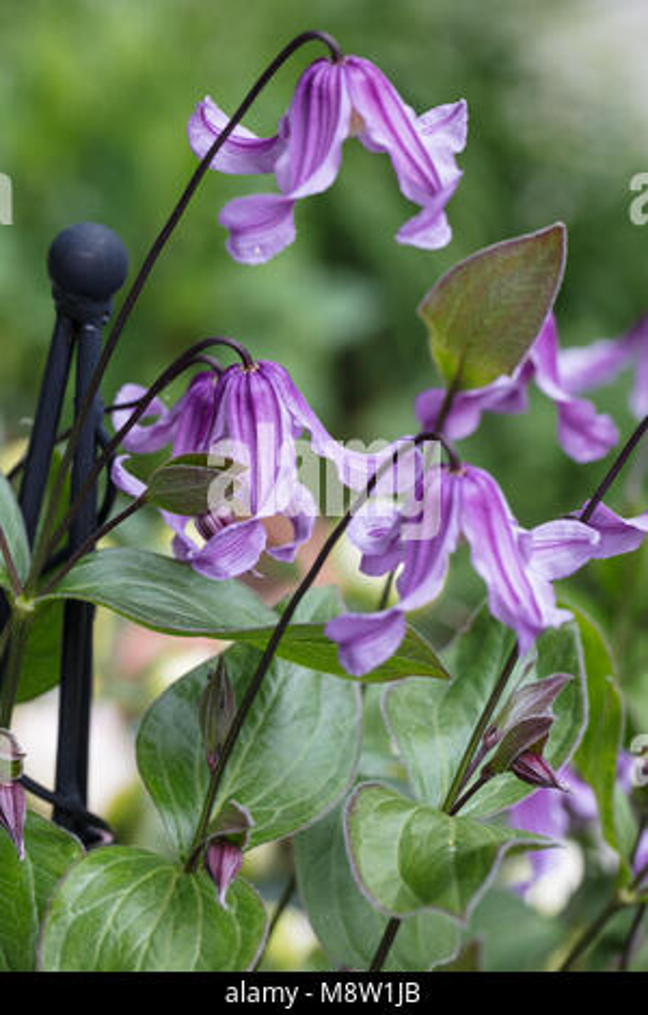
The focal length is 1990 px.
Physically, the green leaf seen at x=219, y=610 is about 0.086 meters in length.
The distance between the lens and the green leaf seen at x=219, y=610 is 0.454 meters.
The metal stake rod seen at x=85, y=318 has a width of 0.016 meters.
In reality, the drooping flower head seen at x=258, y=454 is 0.056 meters wide.
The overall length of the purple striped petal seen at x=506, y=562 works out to 0.036 meters.
